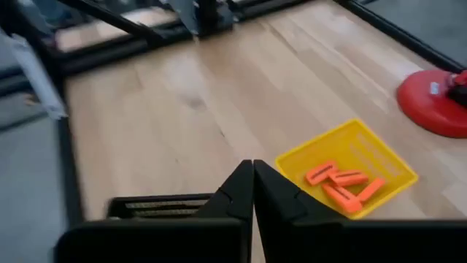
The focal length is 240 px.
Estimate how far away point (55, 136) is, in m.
0.423
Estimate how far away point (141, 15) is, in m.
0.642
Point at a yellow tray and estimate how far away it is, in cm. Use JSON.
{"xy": [349, 145], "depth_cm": 37.9}
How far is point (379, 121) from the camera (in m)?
0.426
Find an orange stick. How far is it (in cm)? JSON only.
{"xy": [317, 174], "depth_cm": 35.6}
